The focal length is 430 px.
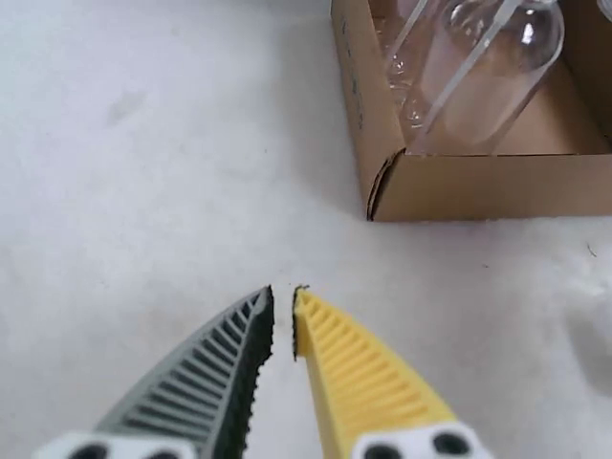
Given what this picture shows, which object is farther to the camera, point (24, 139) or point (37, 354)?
point (24, 139)

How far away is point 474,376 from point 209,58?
0.233m

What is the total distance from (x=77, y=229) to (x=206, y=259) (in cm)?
6.1

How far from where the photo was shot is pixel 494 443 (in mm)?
165

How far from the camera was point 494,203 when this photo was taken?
0.204 metres

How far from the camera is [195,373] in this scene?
0.093m

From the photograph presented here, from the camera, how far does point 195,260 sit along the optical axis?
0.197 metres

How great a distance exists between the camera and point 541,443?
166 millimetres

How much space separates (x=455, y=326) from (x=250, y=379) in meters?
0.119

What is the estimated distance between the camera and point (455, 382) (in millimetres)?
177

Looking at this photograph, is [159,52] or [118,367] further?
[159,52]

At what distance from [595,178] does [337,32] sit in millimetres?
180

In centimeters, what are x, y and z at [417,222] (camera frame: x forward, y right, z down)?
(21.7, 5.6, -0.4)

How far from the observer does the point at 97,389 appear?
16.5cm

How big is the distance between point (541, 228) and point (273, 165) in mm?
142

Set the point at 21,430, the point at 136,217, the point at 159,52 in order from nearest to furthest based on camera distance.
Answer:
the point at 21,430 < the point at 136,217 < the point at 159,52

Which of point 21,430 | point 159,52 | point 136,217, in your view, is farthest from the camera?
point 159,52

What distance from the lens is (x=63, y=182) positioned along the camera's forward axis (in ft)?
0.702

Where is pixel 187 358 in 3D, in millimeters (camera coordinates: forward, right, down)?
(95, -26, 28)

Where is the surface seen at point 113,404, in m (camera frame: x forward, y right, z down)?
(0.162, -0.072, 0.065)

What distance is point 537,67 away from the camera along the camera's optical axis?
0.520ft

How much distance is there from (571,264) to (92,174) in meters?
0.241
